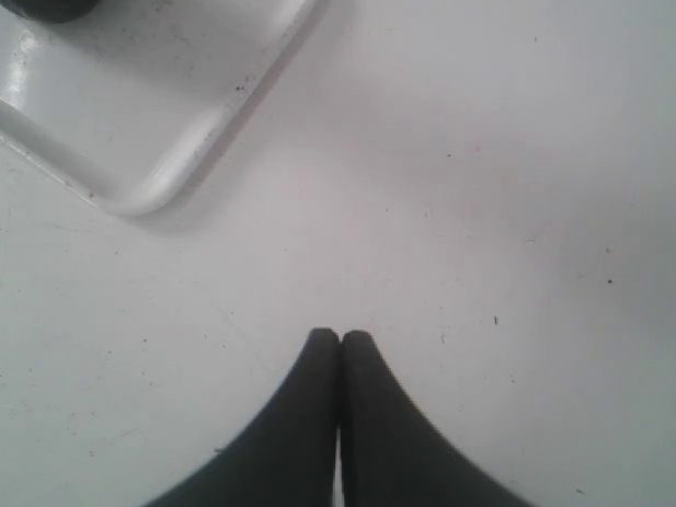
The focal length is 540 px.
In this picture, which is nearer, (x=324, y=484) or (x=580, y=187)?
(x=324, y=484)

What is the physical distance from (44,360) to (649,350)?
1.130 ft

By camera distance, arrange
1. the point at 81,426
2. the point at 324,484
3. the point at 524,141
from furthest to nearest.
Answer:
the point at 524,141 → the point at 81,426 → the point at 324,484

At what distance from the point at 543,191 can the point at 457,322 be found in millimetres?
95

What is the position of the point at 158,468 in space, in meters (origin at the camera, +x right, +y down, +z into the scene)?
(-0.097, 0.116, 0.301)

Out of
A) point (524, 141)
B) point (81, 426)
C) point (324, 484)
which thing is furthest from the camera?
point (524, 141)

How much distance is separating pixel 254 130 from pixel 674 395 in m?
0.293

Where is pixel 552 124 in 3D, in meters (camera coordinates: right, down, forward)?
(0.130, -0.079, 0.326)

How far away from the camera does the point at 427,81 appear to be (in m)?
0.320

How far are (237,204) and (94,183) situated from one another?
0.078 m

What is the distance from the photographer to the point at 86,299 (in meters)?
0.300

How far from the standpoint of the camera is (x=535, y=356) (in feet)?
1.050

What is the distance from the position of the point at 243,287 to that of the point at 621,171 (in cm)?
23.7

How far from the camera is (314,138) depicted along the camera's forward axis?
313 mm

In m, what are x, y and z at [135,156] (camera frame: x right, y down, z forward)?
(-0.113, -0.055, 0.302)

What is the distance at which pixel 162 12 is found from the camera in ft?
1.003

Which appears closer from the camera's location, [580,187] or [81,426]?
[81,426]

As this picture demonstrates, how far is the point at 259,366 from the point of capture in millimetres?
307

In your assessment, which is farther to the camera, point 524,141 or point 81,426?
point 524,141

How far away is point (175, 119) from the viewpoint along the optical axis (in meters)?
0.305

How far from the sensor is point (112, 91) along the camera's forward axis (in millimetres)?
303

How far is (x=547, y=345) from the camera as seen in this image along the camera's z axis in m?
0.321
